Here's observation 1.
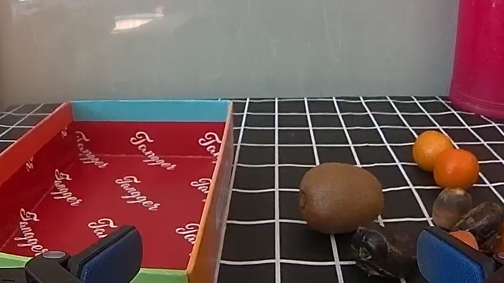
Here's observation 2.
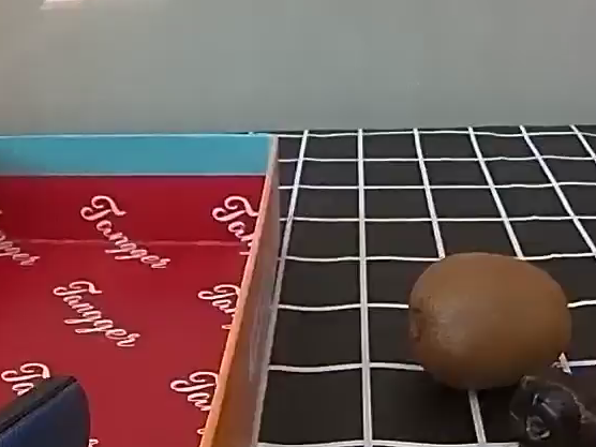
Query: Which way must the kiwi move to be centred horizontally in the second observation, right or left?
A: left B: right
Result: A
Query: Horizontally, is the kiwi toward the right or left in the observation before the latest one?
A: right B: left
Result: A
